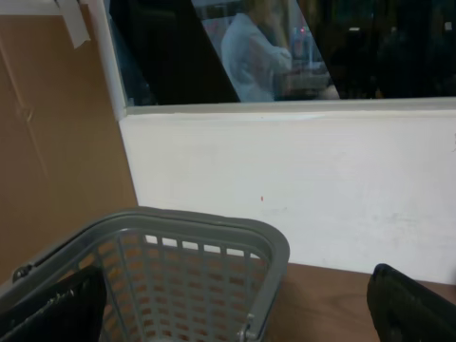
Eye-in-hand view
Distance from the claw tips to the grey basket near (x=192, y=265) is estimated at 36.5 cm.
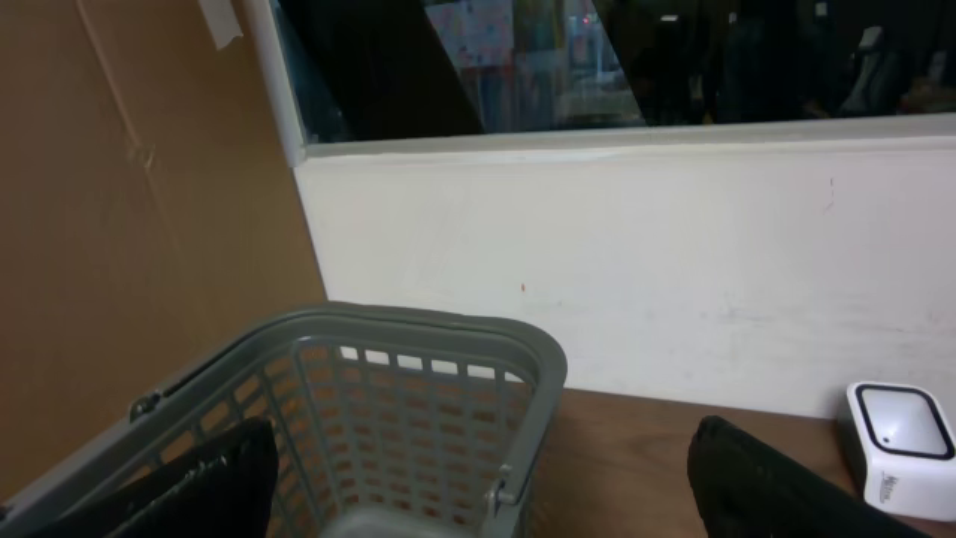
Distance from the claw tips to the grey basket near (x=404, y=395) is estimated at 36.4 cm.
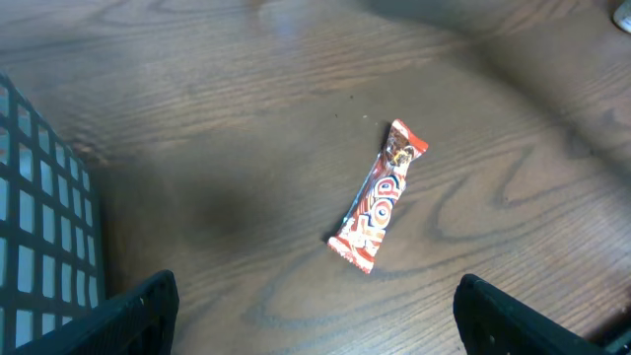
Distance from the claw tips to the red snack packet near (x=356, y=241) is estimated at 25.1 cm.
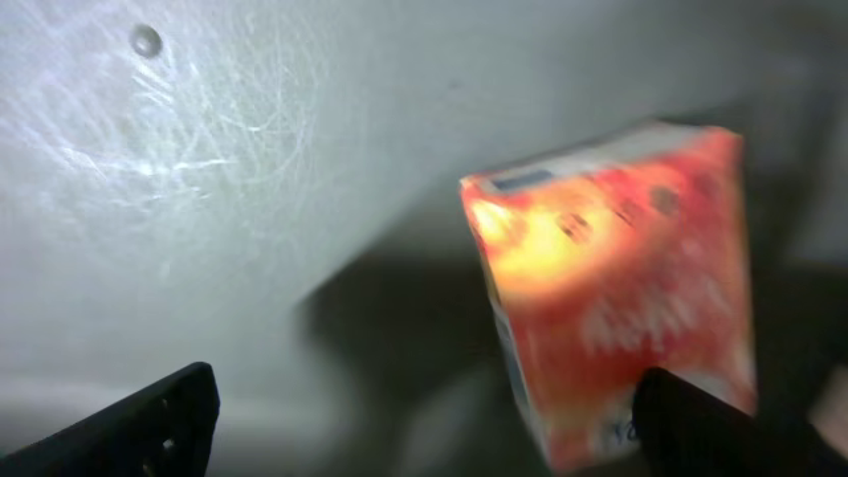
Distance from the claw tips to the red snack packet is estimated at 5.3 cm.
